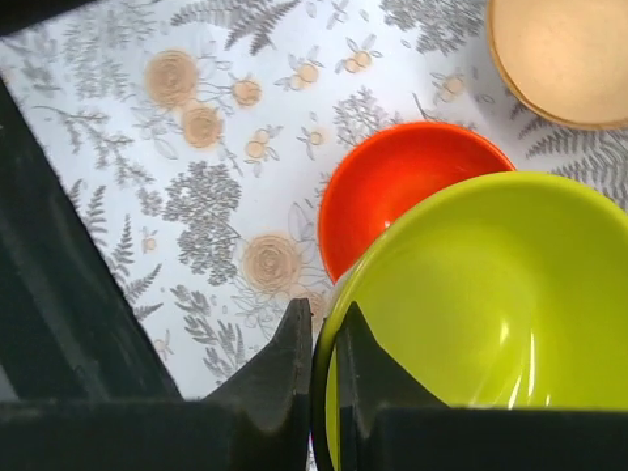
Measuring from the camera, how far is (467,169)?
0.282 meters

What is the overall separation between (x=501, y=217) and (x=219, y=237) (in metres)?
0.237

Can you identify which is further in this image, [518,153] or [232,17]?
[232,17]

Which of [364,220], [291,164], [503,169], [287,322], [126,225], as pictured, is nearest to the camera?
[287,322]

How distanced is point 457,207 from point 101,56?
32.3 cm

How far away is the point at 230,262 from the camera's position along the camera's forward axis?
0.354 meters

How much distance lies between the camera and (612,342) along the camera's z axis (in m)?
0.154

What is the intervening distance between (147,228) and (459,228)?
268 mm

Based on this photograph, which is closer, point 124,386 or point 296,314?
point 296,314

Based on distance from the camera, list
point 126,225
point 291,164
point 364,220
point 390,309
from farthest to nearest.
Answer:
point 126,225 > point 291,164 > point 364,220 > point 390,309

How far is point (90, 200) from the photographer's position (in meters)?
0.380

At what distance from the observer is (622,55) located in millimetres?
280

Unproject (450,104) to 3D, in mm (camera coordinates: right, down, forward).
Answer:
(84, -81, 316)

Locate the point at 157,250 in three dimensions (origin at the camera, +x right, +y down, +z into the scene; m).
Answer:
(-0.111, 0.011, 0.368)

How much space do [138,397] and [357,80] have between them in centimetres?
27.1

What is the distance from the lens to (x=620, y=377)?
151mm

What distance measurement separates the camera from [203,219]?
35.8cm

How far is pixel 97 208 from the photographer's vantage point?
14.92 inches

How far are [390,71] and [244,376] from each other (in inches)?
10.78

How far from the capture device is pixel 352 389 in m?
0.082

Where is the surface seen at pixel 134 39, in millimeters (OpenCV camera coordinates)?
(-127, -138, 368)

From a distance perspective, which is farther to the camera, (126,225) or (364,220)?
(126,225)

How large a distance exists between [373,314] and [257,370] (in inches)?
2.72
